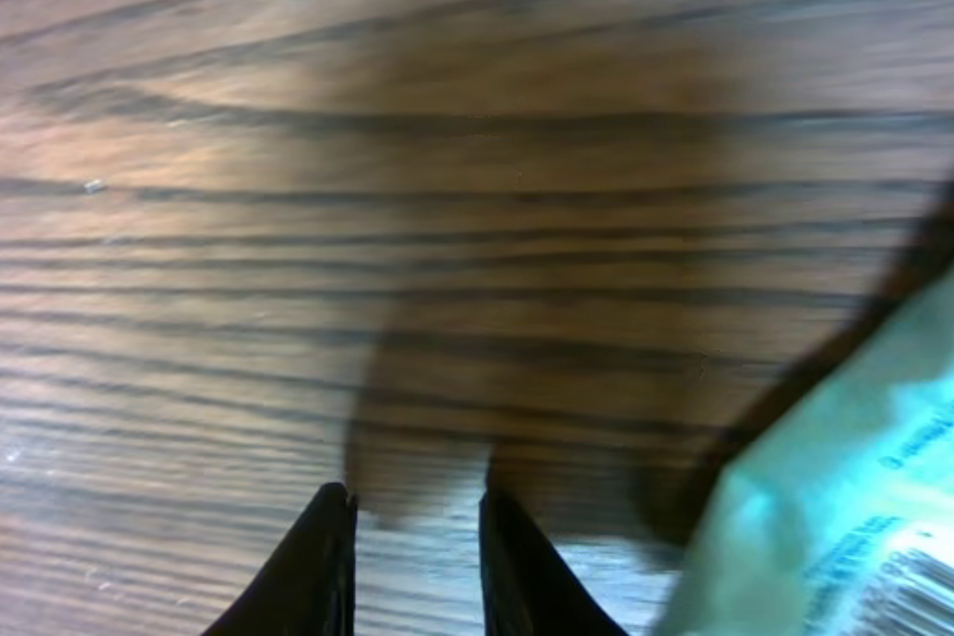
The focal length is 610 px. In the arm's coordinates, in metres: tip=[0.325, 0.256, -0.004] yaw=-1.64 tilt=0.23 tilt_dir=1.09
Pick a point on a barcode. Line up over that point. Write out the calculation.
Barcode: pixel (923, 599)
Going straight down, the gripper lands at: (442, 502)
Error right in the image ≈ 0.066 m
Error up in the image ≈ 0.001 m
Image right, in the arm's axes = (cos(yaw), sin(yaw)) = (cos(-1.64), sin(-1.64)) = (-0.069, -0.998)
Image up, in the arm's axes = (-sin(yaw), cos(yaw)) = (0.998, -0.069)
Move = error right · image right + error up · image up = 0.066 · (-0.069, -0.998) + 0.001 · (0.998, -0.069) = (-0.004, -0.066) m
Goal = tip + move = (0.325, 0.256) + (-0.004, -0.066) = (0.321, 0.190) m
Length of the move = √((-0.004)² + (-0.066)²) = 0.066 m
Lined up before moving (within 0.02 m)? 0.066 ≥ 0.02, so no
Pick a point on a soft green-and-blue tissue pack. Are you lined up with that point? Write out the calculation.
Soft green-and-blue tissue pack: pixel (868, 535)
Going straight down, the gripper lands at: (442, 502)
Error right in the image ≈ 0.057 m
Error up in the image ≈ 0.011 m (measured parallel to the ground, though from here the point appears below the landing spot)
Image right, in the arm's axes = (cos(yaw), sin(yaw)) = (cos(-1.64), sin(-1.64)) = (-0.069, -0.998)
Image up, in the arm's axes = (-sin(yaw), cos(yaw)) = (0.998, -0.069)
Move = error right · image right + error up · image up = 0.057 · (-0.069, -0.998) + 0.011 · (0.998, -0.069) = (0.007, -0.058) m
Goal = tip + move = (0.325, 0.256) + (0.007, -0.058) = (0.332, 0.198) m
Length of the move = √(0.007² + (-0.058)²) = 0.058 m
Lined up (within 0.02 m)? 0.058 ≥ 0.02, so no
